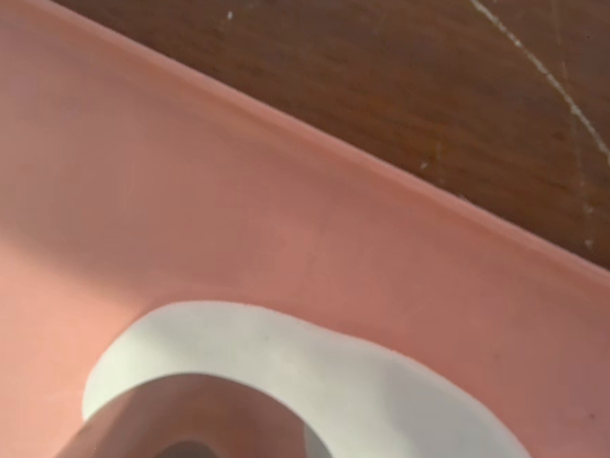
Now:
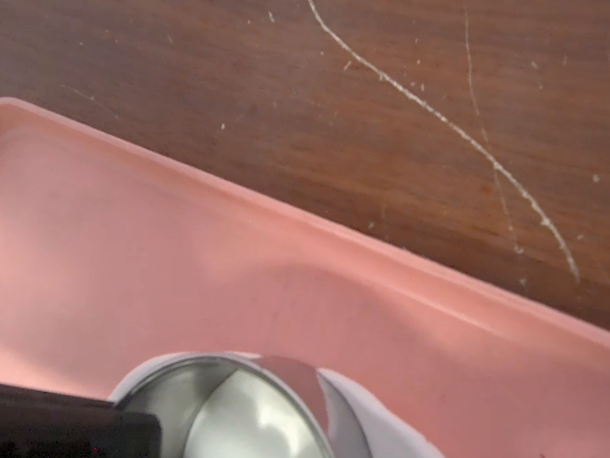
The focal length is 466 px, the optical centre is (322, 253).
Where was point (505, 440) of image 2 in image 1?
[556, 402]
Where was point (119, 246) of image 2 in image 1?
[98, 163]
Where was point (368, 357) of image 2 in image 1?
[417, 314]
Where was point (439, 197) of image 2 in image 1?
[505, 139]
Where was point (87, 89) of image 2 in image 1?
out of view
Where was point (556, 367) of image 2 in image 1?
out of view
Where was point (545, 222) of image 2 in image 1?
out of view
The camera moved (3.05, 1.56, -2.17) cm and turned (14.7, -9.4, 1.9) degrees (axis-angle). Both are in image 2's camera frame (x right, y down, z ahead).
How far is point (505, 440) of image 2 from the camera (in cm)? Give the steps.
In image 1: (556, 402)
Lens distortion: small, but non-square pixels can throw off triangulation
Depth by eye ≈ 11.1 cm
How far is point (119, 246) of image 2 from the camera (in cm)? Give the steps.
In image 1: (98, 163)
Lens distortion: small
With the camera's turn undone = (98, 163) rotated by (-14.7, 9.4, -1.9) degrees = (188, 291)
Shift in x = 188 − 119 = 69 px
Pixels from centre = 188 − 322 = -134 px
Depth = (focal length × move right − pixels from centre × move ahead) ÷ shift = (466 × 3.05 − (-134) × (-2.17)) ÷ 69 = (1421.3 − 290.78) ÷ 69 = 1130.52 ÷ 69 = 16.4 cm
